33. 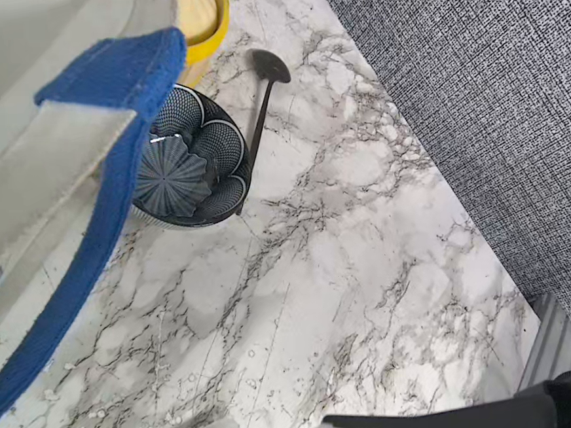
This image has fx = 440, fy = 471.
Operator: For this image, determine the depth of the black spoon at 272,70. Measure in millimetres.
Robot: 495
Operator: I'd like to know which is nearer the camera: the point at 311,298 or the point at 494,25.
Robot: point at 311,298
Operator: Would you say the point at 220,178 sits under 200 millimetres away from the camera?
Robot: No
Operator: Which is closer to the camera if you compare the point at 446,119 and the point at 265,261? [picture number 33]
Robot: point at 265,261
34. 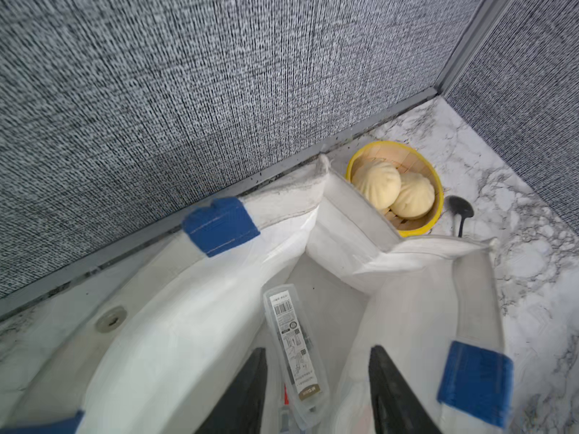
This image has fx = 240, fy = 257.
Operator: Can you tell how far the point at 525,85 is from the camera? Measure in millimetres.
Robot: 456
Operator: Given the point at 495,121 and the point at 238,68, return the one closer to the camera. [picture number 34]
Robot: point at 238,68
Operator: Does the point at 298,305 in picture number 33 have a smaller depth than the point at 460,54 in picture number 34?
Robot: Yes
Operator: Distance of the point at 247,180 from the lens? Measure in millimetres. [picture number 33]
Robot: 360
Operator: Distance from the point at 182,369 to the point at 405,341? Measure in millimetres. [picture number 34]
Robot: 202
